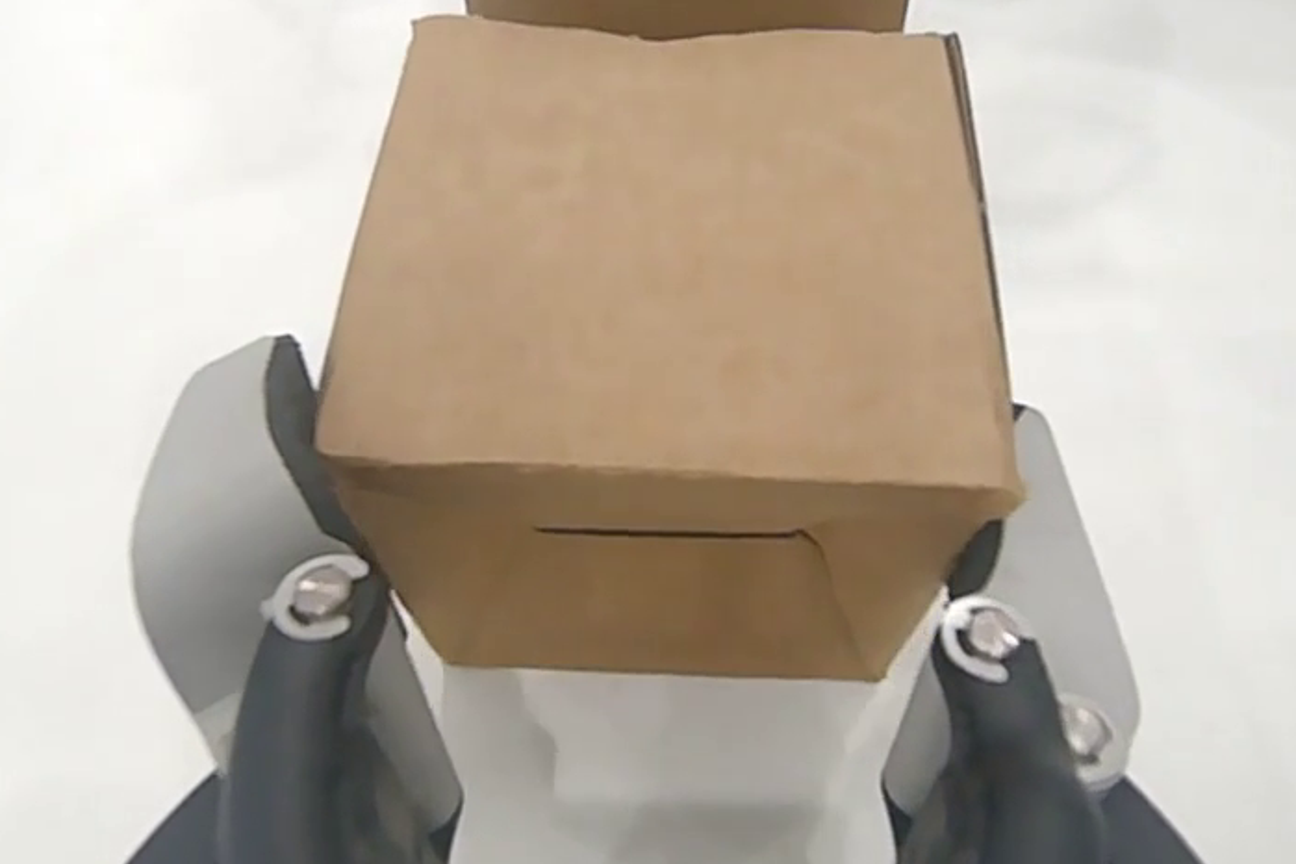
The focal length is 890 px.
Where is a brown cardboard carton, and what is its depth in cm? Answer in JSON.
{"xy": [664, 386], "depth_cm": 10.0}
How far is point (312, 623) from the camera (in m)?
0.085
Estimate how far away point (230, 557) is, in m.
0.090
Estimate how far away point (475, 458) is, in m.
0.096
